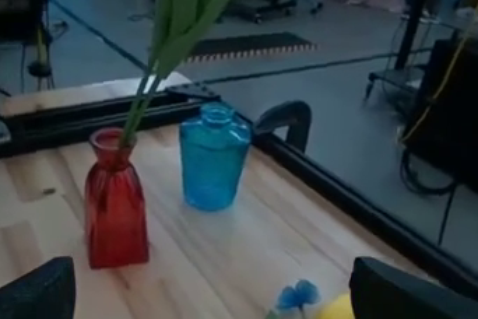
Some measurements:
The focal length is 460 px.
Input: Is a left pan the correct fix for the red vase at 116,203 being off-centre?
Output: yes
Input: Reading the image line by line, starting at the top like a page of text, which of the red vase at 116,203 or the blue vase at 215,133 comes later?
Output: the red vase
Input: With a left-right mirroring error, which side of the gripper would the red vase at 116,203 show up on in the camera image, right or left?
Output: right
